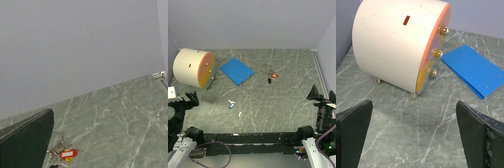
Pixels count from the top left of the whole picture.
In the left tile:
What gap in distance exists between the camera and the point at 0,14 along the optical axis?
0.67 m

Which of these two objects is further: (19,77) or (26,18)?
(19,77)

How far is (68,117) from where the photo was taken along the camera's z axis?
71.8 cm

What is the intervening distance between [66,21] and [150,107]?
39.0 centimetres

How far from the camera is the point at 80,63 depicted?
2.474 feet

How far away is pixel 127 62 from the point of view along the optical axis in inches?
29.92

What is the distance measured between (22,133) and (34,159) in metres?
0.02

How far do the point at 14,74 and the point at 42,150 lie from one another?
671 mm

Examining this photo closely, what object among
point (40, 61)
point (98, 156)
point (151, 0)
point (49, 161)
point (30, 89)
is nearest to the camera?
point (98, 156)

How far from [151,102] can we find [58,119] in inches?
12.73

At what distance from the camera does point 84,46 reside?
724 millimetres

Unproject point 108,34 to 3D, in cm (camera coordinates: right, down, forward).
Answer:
(8.8, -17.2, 70.8)

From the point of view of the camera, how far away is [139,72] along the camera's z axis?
78.5 cm

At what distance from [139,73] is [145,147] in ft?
1.17

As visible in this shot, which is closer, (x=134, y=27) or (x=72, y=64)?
(x=134, y=27)

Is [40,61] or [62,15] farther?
[40,61]

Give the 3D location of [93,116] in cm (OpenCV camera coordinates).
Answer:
(3.3, 10.8, 67.7)

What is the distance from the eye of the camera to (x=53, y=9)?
0.66 meters

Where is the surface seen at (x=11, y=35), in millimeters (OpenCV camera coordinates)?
(-225, -154, 699)

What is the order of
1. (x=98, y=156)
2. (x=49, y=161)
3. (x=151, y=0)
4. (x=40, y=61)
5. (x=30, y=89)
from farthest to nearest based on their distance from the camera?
1. (x=30, y=89)
2. (x=40, y=61)
3. (x=151, y=0)
4. (x=49, y=161)
5. (x=98, y=156)

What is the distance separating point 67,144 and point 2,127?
0.31 metres

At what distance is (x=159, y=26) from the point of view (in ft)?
2.27

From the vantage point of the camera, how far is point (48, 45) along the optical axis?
719 mm
